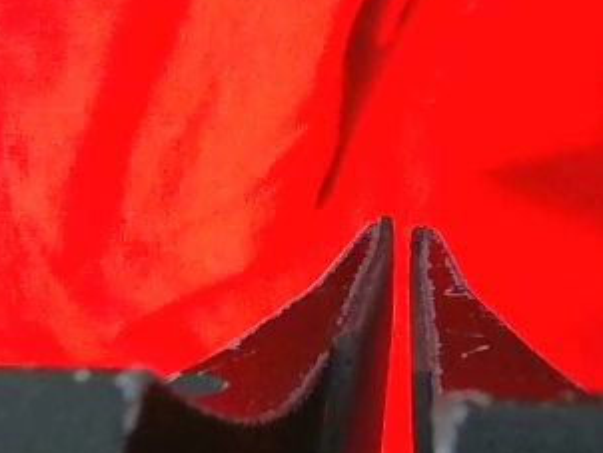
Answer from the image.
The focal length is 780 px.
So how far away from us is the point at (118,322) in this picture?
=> 22.6 cm
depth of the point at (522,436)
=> 3.2 cm
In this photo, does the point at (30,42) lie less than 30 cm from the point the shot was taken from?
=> yes
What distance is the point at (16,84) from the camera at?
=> 20.2 cm
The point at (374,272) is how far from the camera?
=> 11.7 cm
